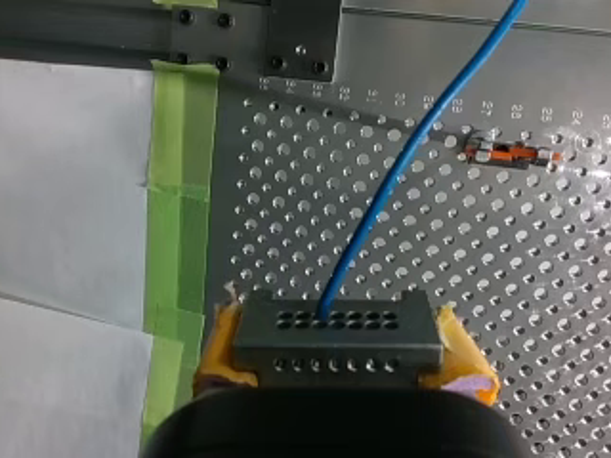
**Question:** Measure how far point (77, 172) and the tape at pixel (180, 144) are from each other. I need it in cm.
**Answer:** about 9.2 centimeters

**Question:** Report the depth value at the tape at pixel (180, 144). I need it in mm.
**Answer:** about 445 millimeters

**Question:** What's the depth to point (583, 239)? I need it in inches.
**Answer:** about 15.7 inches

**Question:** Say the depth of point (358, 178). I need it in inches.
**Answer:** about 16.6 inches

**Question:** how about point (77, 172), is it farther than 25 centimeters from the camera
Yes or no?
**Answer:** yes

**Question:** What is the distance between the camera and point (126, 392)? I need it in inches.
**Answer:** about 19.5 inches

